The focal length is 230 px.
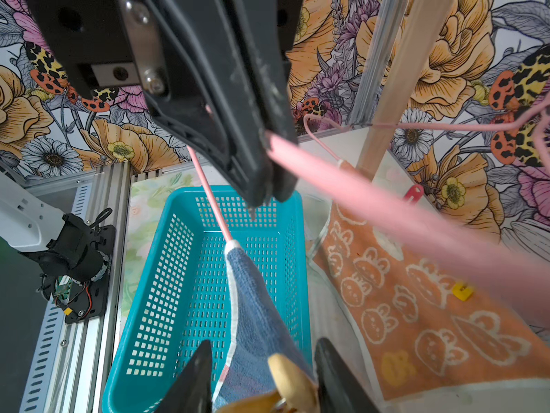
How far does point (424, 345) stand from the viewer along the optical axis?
0.29 m

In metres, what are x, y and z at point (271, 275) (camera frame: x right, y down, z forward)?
(-0.008, 0.129, 0.457)

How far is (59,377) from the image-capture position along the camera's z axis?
365mm

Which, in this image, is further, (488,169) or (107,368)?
(488,169)

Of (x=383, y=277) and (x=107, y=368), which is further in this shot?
(x=107, y=368)

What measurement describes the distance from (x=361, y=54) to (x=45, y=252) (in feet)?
2.54

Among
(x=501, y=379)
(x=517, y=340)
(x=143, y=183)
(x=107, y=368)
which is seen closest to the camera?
(x=517, y=340)

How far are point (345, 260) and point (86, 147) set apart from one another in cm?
68.0

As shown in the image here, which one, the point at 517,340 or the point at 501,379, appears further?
the point at 501,379

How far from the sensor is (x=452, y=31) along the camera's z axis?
449 mm

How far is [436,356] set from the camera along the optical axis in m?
0.27

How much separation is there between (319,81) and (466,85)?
31.6cm

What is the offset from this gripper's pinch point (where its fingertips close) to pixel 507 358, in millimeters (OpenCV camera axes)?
(199, 64, 105)

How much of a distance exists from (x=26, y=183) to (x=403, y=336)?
36.74 inches

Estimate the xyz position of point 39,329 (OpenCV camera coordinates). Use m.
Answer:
(-0.448, 0.217, 0.407)

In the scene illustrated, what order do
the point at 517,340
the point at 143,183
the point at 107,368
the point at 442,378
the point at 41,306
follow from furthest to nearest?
the point at 143,183, the point at 41,306, the point at 107,368, the point at 442,378, the point at 517,340

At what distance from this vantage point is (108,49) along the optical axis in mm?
88

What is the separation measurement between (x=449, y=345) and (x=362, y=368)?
0.530 feet

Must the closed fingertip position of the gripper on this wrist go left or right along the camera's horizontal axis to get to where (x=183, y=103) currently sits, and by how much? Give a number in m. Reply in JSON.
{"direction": "left", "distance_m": 0.033}

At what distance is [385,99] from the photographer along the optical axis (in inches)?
9.84

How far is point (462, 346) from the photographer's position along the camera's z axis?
0.807ft

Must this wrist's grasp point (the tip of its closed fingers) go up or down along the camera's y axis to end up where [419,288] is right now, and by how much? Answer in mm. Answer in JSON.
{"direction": "down", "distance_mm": 33}

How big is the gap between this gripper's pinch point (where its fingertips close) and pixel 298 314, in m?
0.26

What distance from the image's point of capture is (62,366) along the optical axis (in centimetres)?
37.4

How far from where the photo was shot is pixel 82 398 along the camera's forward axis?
35.0 centimetres

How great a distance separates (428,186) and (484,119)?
17.1 centimetres

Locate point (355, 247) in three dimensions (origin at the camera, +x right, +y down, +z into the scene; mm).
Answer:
(116, 56, 340)
